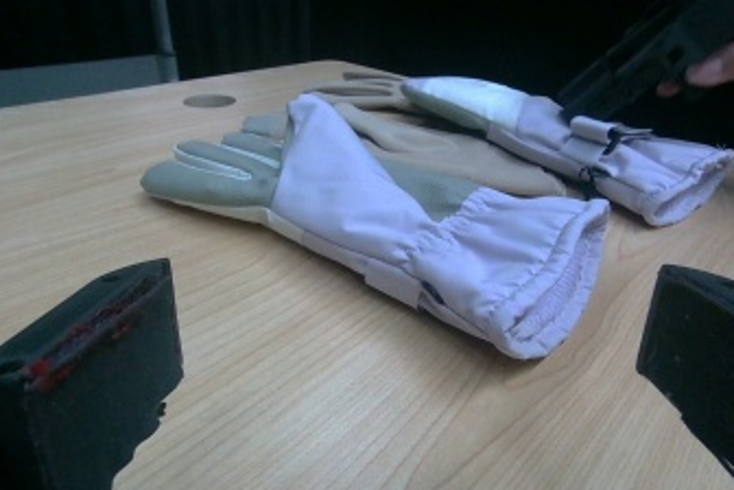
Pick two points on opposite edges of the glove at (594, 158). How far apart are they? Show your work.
Physical size ≈ 20.1 cm
Endpoints: (436, 113), (713, 193)
Apparent size = sqrt((713 - 436)^2 + (193 - 113)^2) = 288 px
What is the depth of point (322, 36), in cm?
87.2
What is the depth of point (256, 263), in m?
0.23
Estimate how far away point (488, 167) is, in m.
0.33
